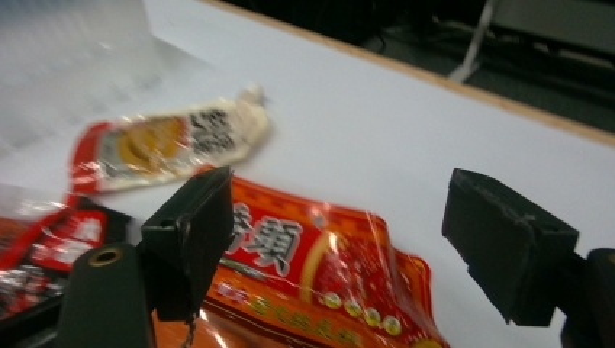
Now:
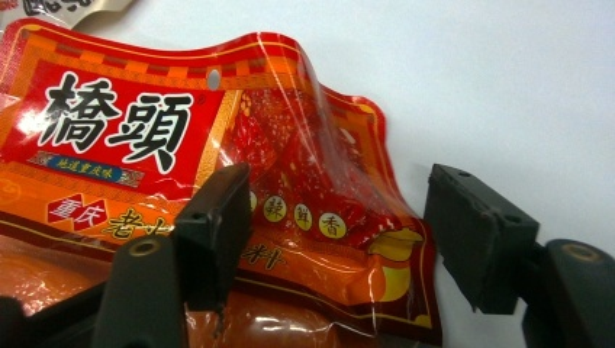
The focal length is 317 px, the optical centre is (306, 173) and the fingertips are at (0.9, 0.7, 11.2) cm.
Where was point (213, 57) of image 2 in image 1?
[324, 209]
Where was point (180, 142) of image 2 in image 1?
[292, 256]
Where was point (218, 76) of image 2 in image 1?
[324, 220]
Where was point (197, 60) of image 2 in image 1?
[308, 205]
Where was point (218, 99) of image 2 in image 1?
[318, 231]
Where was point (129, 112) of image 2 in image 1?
[259, 229]
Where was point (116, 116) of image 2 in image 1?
[250, 231]
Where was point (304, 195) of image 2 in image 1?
[377, 304]
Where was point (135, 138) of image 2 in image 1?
[262, 248]
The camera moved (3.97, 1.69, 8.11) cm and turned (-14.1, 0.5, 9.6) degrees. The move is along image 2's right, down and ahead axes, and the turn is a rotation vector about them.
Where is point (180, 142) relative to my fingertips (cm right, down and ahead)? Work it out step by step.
Match in image 1: (292, 256)
Lens distortion: small
With the camera's turn undone = (292, 256) rotated by (14.1, -0.5, -9.6) degrees = (297, 178)
Shift in x = 297 - 180 = 117 px
Pixels from centre = 297 - 306 = -9 px
Depth = (focal length * move right - pixels from centre * move ahead) / shift = (317 * 3.97 - (-9) * 8.11) / 117 = (1258.49 - (-72.99)) / 117 = 1331.48 / 117 = 11.4 cm
Right of the camera = (x - centre x) * depth / focal length = (180 - 306) * 11.4 / 317 = -4.5 cm
Down from the camera = (y - centre y) * depth / focal length = (142 - 173) * 11.4 / 317 = -1.1 cm
Offset = (right, down, depth) - fingertips = (-4.5, -1.1, 11.4) - (0.9, 0.7, 11.2) = (-5.4, -1.8, 0.2) cm
If I closed now, would that point be between the fingertips? no
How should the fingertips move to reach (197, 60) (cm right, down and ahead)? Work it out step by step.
Match in image 1: (308, 205)
Lens distortion: small
With the camera's turn undone = (308, 205) rotated by (14.1, -0.5, -9.6) degrees = (304, 126)
Shift in x = 304 - 197 = 107 px
Pixels from centre = 304 - 306 = -2 px
Depth = (focal length * move right - pixels from centre * move ahead) / shift = (317 * 3.97 - (-2) * 8.11) / 107 = (1258.49 - (-16.22)) / 107 = 1274.71 / 107 = 11.9 cm
Right of the camera = (x - centre x) * depth / focal length = (197 - 306) * 11.9 / 317 = -4.1 cm
Down from the camera = (y - centre y) * depth / focal length = (60 - 173) * 11.9 / 317 = -4.2 cm
Offset = (right, down, depth) - fingertips = (-4.1, -4.2, 11.9) - (0.9, 0.7, 11.2) = (-5.0, -4.9, 0.7) cm
If I closed now, would that point be between the fingertips? no
